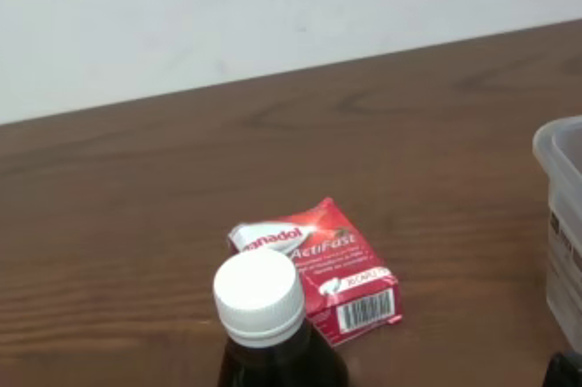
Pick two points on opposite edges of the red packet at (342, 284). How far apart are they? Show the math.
Real size ≈ 8.5 cm
Opposite edges: (276, 219), (381, 323)
Size in pixels = √((381 − 276)² + (323 − 219)²) = 148 px
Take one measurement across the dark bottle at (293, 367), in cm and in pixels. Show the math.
Real size ≈ 4.8 cm
Opposite edges: (220, 376), (343, 361)
Size in pixels = √((343 − 220)² + (376 − 361)²) = 124 px
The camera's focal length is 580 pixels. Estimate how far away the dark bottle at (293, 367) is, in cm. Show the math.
Distance = focal length × real size ÷ size in pixels = 580 × 4.8 ÷ 124 = 22.5 cm
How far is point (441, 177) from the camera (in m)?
0.408
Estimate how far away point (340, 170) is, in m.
0.441
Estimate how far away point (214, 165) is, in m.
0.486
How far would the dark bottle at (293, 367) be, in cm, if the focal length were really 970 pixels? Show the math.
Distance = focal length × real size ÷ size in pixels = 970 × 4.8 ÷ 124 = 37.5 cm
